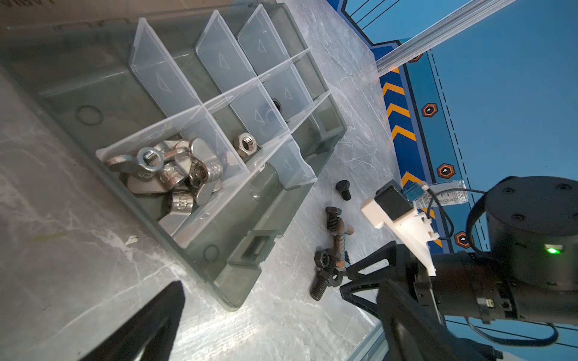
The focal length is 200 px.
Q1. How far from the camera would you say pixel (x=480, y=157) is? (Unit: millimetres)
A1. 584 millimetres

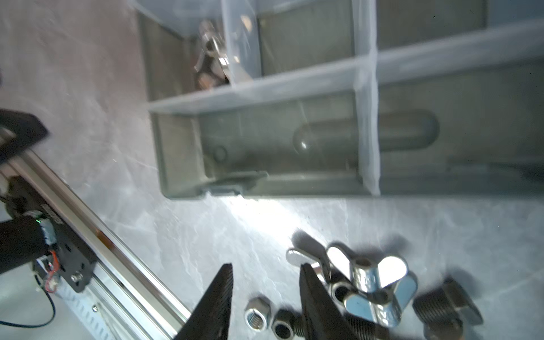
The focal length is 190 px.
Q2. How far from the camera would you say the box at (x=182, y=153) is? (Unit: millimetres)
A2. 166 millimetres

